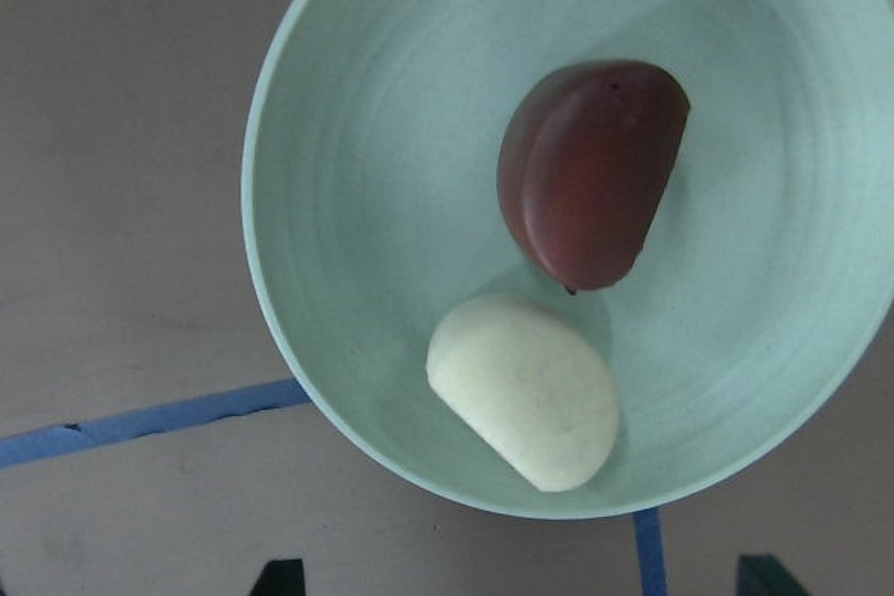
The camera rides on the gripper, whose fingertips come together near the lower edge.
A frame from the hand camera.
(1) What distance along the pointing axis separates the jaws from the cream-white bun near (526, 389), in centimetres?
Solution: 4.4cm.
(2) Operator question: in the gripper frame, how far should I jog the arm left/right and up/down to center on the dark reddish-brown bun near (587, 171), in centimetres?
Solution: Right by 2.0cm, up by 9.3cm.
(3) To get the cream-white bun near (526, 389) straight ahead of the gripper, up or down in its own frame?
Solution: Up.
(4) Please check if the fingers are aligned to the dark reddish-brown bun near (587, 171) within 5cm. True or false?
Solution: False.
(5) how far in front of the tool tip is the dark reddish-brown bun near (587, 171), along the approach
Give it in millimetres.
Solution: 31mm.
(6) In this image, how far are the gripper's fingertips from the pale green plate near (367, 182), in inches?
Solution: 4.7in.
